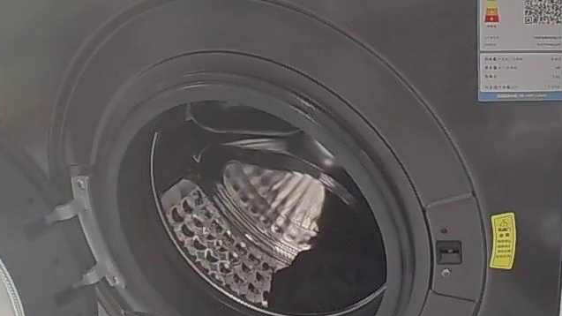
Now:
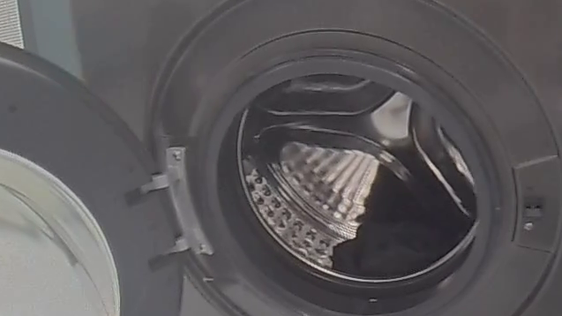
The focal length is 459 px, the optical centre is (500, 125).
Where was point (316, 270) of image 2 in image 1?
[238, 305]
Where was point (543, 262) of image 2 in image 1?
[466, 311]
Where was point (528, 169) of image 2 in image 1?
[439, 208]
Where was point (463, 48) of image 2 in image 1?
[355, 69]
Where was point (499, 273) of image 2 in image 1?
out of view
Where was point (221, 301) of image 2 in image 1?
out of view
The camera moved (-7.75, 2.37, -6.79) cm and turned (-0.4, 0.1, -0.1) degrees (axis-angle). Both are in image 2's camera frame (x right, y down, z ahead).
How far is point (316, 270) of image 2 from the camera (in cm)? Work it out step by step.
Match in image 1: (238, 305)
Lens distortion: too large to triangulate
Estimated depth ≈ 55.4 cm
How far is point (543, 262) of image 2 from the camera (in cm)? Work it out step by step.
Match in image 1: (466, 311)
Lens distortion: too large to triangulate
Estimated depth ≈ 47.6 cm
